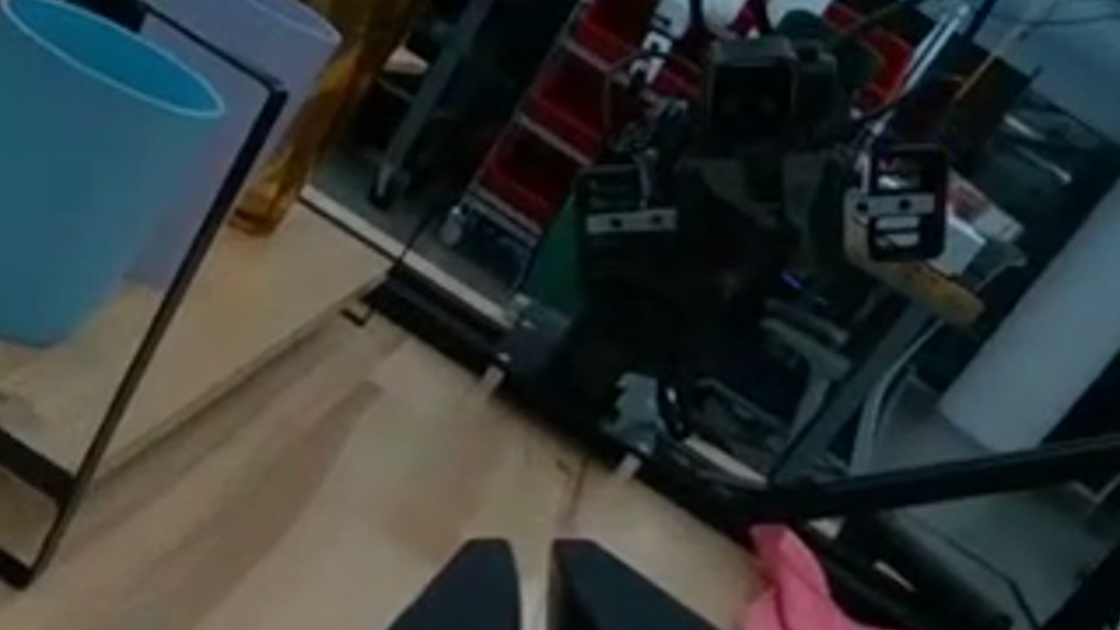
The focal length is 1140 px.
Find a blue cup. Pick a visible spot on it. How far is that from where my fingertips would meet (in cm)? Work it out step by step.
Where the fingertips would meet: at (542, 603), depth ≈ 11.0 cm
Blue cup: at (92, 117), depth ≈ 35.0 cm
Forward = object depth − fingertip depth = 35.0 − 11.0 = 24.0 cm
Right of the fingertips ≈ -11.7 cm
Down from the fingertips ≈ -10.8 cm
Total distance = √(forward² + right² + down²) = √(24.0² + (-11.7)² + (-10.8)²) = 28.8 cm
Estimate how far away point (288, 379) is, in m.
0.602
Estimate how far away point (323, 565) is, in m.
0.467
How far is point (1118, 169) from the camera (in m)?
4.625
